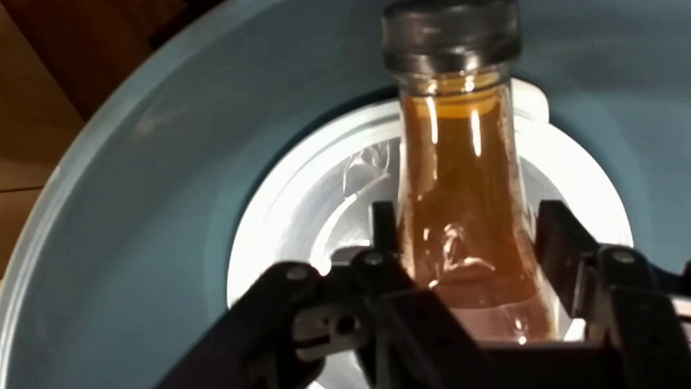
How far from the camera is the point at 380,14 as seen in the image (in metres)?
0.17

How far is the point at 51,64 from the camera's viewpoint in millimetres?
1081

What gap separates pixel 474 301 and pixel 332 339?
6.2cm

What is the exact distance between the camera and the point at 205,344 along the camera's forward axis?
0.10m

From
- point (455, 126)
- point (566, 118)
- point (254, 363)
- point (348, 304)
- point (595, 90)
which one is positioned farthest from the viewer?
point (566, 118)

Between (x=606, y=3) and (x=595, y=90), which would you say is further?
(x=595, y=90)

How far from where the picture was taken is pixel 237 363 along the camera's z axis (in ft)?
0.30

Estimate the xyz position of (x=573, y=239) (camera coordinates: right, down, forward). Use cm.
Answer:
(6.4, 1.3, 13.8)

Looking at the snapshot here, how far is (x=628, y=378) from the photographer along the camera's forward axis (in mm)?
77

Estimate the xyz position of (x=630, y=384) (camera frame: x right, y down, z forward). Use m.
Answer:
(0.043, 0.029, 0.075)

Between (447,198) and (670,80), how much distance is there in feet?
0.34

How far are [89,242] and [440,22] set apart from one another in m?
0.13

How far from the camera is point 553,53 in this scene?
0.652 ft

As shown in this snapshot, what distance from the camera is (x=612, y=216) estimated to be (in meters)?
0.23

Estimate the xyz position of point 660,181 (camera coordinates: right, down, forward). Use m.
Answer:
(0.141, -0.006, 0.217)

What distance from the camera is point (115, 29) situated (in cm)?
110.9

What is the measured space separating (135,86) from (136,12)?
1095 mm

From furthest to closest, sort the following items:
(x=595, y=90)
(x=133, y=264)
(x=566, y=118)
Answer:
(x=566, y=118), (x=595, y=90), (x=133, y=264)

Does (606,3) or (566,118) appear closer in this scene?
(606,3)

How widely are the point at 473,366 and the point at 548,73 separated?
6.66 inches

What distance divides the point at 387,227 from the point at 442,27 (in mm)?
63

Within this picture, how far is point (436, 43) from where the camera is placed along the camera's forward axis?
15.2 cm

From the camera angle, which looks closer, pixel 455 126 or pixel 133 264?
pixel 455 126
